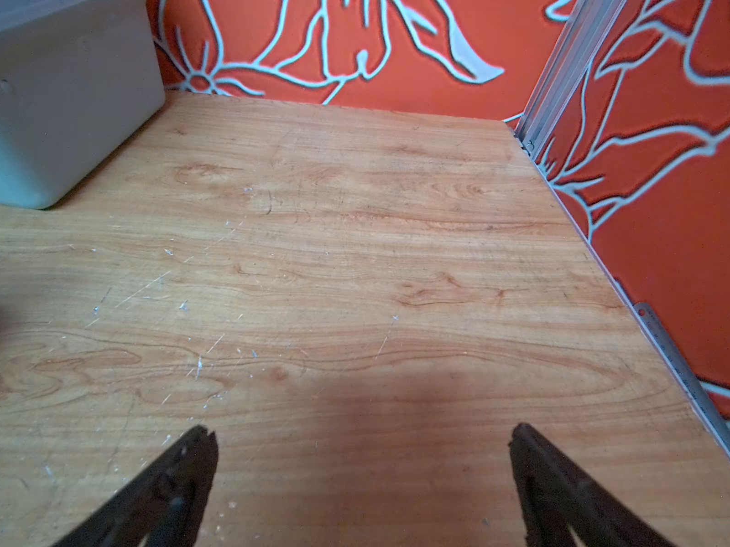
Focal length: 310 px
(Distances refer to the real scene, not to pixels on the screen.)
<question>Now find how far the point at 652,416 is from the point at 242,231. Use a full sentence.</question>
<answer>The direct distance between the point at 242,231 and the point at 652,416 works out to 0.308m.</answer>
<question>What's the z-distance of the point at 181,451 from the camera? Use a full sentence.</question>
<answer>The estimated depth of the point at 181,451 from the camera is 0.081m.</answer>
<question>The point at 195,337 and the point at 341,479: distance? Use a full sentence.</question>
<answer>The point at 341,479 lies at a distance from the point at 195,337 of about 0.116m.</answer>
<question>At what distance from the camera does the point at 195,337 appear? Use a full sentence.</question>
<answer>From the viewpoint of this photo, the point at 195,337 is 0.190m away.</answer>
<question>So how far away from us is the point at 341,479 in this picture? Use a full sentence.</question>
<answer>In this image, the depth of the point at 341,479 is roughly 0.156m.</answer>
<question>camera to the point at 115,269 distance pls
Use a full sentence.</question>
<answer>The image puts the point at 115,269 at a depth of 0.211m.</answer>
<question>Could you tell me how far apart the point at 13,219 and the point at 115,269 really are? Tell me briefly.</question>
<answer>Straight-line distance, the point at 13,219 to the point at 115,269: 0.098m.</answer>
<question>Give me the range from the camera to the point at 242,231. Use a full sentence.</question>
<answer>Looking through the camera, the point at 242,231 is about 0.246m away.</answer>
